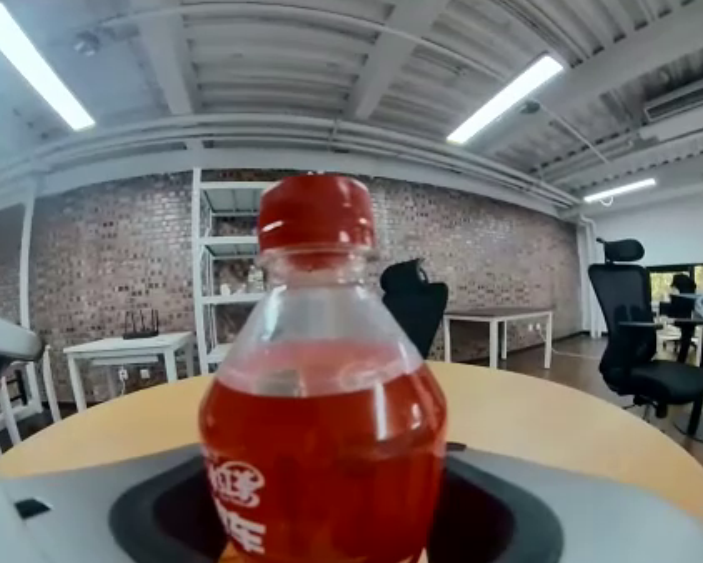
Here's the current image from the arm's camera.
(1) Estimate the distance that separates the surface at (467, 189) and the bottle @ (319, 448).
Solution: Somewhere around 3.76 m.
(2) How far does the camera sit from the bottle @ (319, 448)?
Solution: The bottle @ (319, 448) sits about 0.06 m away.
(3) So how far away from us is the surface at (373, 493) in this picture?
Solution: Its depth is about 0.06 m.
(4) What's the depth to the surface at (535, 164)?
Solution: Maybe 3.40 m.
